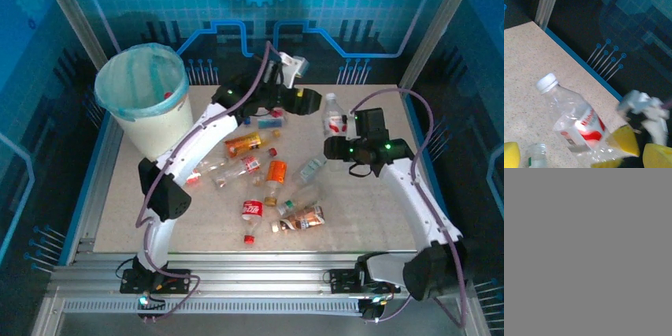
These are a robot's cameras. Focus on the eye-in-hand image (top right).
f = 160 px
Prompt: In which direction and by how much should the end effector translate sideways to align with the held bottle at pixel (x=575, y=118)? Reply in plain English.
Response: Relative to the jaws, the side-to-side position of the held bottle at pixel (x=575, y=118) is 8 millimetres left.

Prompt: Quick one: depth of the held bottle at pixel (x=575, y=118)? Reply in plain English.
Response: Seen from the camera, the held bottle at pixel (x=575, y=118) lies at a depth of 215 millimetres.

